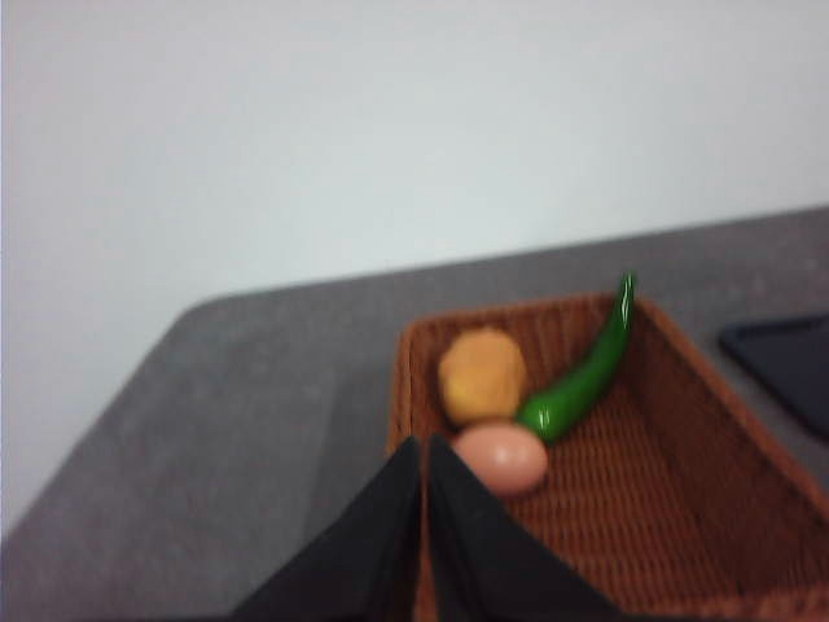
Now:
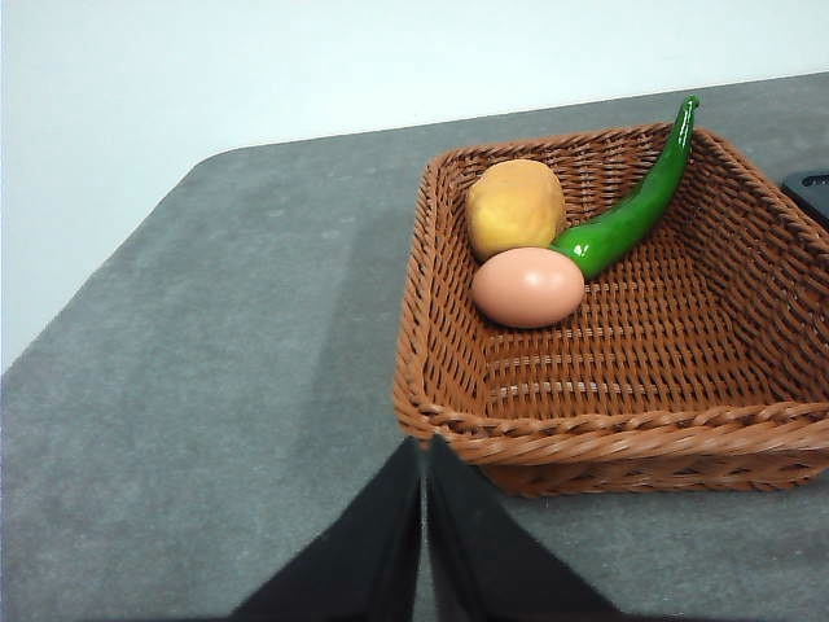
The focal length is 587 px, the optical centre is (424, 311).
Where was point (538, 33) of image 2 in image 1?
[495, 193]
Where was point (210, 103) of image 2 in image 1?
[196, 258]
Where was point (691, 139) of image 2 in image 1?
[632, 310]
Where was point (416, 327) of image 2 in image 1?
hidden
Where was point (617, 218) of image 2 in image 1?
[572, 384]
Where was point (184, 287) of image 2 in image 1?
[170, 453]
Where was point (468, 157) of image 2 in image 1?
[437, 324]
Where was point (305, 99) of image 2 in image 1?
[285, 253]
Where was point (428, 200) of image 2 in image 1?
[403, 373]
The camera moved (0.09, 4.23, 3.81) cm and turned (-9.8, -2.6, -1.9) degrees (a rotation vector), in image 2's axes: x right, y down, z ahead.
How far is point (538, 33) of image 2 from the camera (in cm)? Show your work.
Same point in image 1: (495, 193)
Lens distortion: small
Without the rotation = (495, 193) rotated by (9.8, 2.6, 1.9) degrees = (532, 86)
Parallax in y = 86 − 33 = 53 px
Pixels from centre = 86 − 311 = -225 px
Depth = (focal length × move down − pixels from centre × move ahead) / parallax = (587 × 4.23 − (-225) × 3.81) / 53 = (2483.01 − (-857.25)) / 53 = 3340.26 / 53 = 63.0 cm
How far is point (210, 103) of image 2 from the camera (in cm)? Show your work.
Same point in image 1: (196, 258)
Lens distortion: small
Without the rotation = (196, 258) rotated by (9.8, 2.6, 1.9) degrees = (223, 149)
Parallax in y = 149 − 103 = 46 px
Pixels from centre = 149 − 311 = -162 px
Depth = (focal length × move down − pixels from centre × move ahead) / parallax = (587 × 4.23 − (-162) × 3.81) / 46 = (2483.01 − (-617.22)) / 46 = 3100.23 / 46 = 67.4 cm
